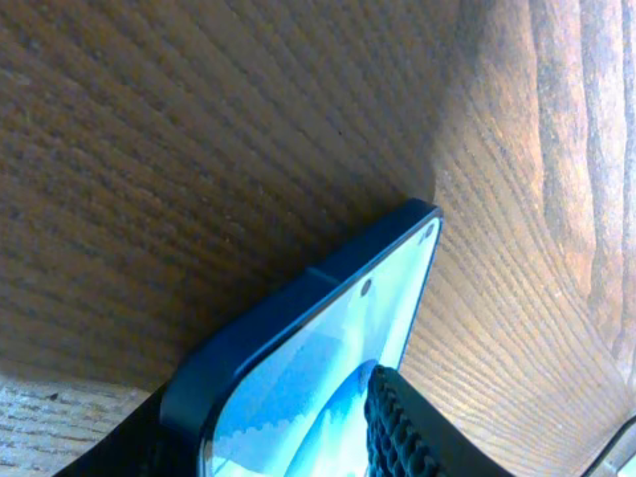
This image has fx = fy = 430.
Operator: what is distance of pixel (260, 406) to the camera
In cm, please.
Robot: approx. 7.8 centimetres
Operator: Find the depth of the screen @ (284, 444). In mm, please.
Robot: approx. 90 millimetres
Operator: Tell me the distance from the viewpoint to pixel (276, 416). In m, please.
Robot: approx. 0.083 metres
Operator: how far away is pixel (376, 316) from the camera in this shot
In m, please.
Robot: approx. 0.098 metres
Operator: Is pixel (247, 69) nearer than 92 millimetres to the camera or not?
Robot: yep
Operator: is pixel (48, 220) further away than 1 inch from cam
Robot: yep
